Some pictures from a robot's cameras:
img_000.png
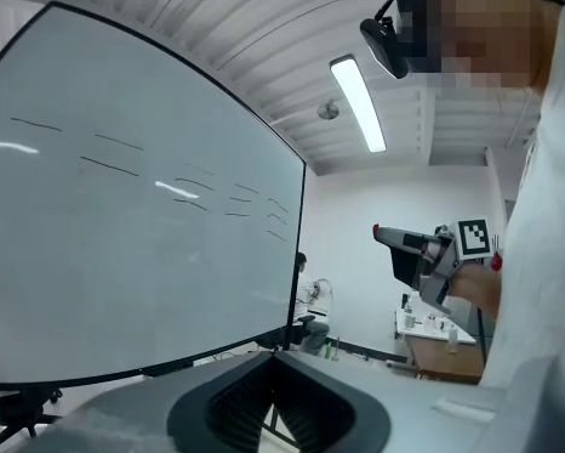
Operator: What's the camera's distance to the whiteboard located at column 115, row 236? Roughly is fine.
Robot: 31 cm.
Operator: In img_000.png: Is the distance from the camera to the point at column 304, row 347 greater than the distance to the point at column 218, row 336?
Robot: Yes.
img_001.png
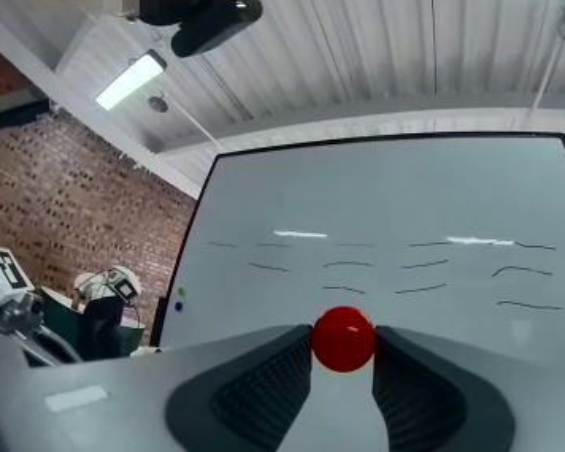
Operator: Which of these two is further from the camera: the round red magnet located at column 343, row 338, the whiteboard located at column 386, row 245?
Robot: The whiteboard.
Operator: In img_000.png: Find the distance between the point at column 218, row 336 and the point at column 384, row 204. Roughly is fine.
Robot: 253 cm.
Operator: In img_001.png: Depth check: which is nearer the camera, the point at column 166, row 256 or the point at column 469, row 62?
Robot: The point at column 469, row 62.
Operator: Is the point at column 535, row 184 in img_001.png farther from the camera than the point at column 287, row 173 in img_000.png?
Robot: No.
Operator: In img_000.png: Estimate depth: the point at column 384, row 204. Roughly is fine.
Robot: 236 cm.
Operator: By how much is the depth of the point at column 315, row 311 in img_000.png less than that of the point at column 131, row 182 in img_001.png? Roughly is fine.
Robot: 138 cm.
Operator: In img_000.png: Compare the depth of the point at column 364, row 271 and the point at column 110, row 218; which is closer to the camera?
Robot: The point at column 110, row 218.
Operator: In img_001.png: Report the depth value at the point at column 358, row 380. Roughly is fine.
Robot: 46 cm.
